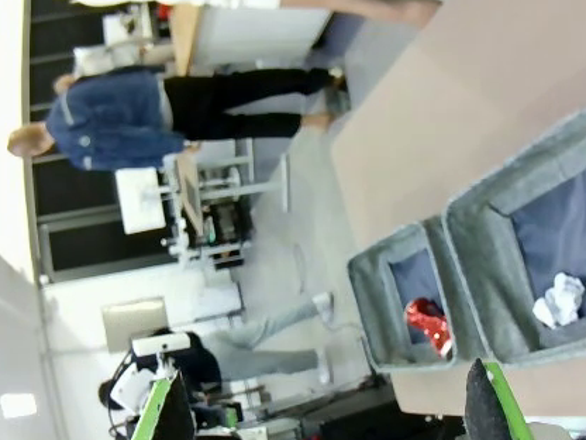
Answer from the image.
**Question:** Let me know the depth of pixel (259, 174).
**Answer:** 481.6 cm.

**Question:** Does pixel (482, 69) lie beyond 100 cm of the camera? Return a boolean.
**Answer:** False

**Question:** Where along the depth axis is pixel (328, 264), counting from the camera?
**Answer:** 360.6 cm.

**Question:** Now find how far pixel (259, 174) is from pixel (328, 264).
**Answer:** 152.3 cm.

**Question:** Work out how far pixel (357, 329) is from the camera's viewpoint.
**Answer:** 329.1 cm.

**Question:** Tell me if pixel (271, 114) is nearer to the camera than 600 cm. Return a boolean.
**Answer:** True

